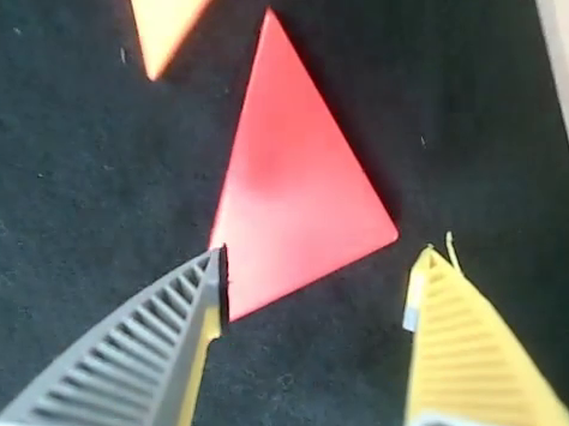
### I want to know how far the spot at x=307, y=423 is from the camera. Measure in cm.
18.4 centimetres.

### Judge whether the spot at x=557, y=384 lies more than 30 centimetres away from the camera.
Nope.

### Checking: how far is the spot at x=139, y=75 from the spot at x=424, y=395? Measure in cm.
10.7 centimetres.

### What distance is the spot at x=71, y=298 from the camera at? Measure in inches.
6.8 inches.

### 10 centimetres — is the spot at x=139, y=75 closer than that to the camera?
Nope.

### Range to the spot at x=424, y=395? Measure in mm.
89 millimetres.

